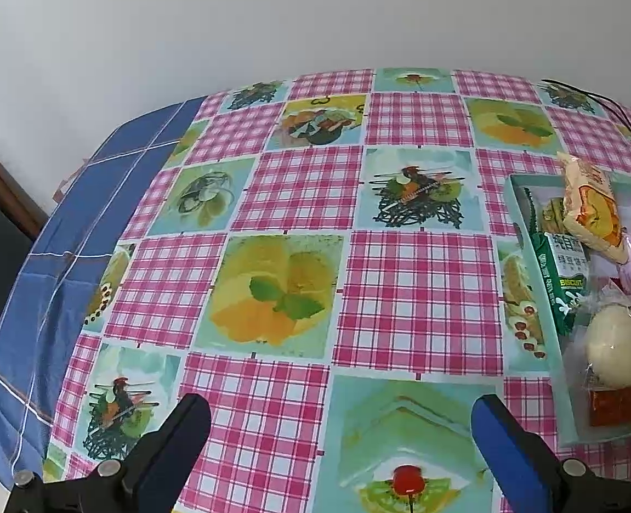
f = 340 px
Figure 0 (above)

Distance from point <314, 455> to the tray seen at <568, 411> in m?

Straight-line distance, the tray seen at <568, 411> to point <314, 455>: 0.166 m.

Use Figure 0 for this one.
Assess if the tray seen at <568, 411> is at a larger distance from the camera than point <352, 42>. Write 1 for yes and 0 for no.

0

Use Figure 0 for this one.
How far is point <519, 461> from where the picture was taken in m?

Along the camera's viewing axis, point <519, 461> is 0.062 m out.

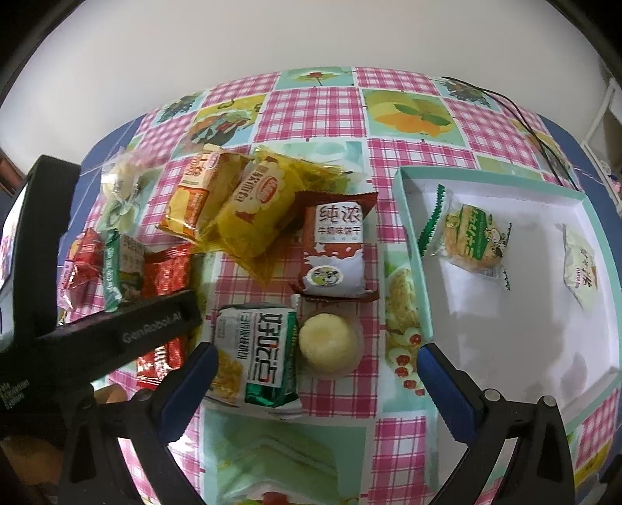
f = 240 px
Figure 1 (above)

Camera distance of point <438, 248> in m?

The distance between the lens and point <438, 248> is 0.161 m.

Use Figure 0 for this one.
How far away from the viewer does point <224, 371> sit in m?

Point <224, 371> has a depth from the camera of 0.244 m.

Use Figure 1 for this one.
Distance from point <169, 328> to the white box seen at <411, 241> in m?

The distance separating the white box seen at <411, 241> and point <169, 328> is roughly 0.146 m.

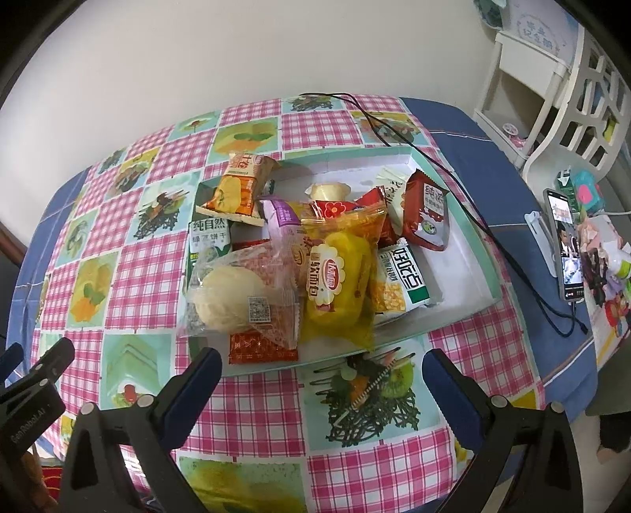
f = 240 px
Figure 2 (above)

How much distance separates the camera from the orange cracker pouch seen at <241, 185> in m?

The distance between the camera and the orange cracker pouch seen at <241, 185> comes out to 0.209 m.

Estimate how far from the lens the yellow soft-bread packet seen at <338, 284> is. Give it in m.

In camera coordinates, the yellow soft-bread packet seen at <338, 284> has a depth of 0.163 m.

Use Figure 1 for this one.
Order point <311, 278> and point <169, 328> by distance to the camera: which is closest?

Between point <169, 328> and point <311, 278>, the nearer to the camera turns out to be point <169, 328>.

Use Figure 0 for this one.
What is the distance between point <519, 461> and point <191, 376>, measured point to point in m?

Point <519, 461> and point <191, 376> sit about 0.244 m from each other.

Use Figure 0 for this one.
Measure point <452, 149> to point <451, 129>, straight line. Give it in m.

The distance separating point <452, 149> and point <451, 129> is roughly 0.037 m.

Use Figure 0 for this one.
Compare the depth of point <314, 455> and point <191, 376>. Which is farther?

Measured from the camera, the farther of point <314, 455> and point <191, 376> is point <191, 376>.

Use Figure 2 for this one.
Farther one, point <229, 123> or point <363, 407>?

Comparing point <363, 407> and point <229, 123>, the more distant object is point <229, 123>.

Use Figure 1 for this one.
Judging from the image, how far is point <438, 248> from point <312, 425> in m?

A straight line from point <438, 248> to point <312, 425> would be 0.152 m long.

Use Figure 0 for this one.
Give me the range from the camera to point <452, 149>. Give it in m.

Point <452, 149> is at a depth of 0.335 m.

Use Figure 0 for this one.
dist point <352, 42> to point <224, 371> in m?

Taking depth into account, point <352, 42> and point <224, 371> are 0.494 m apart.

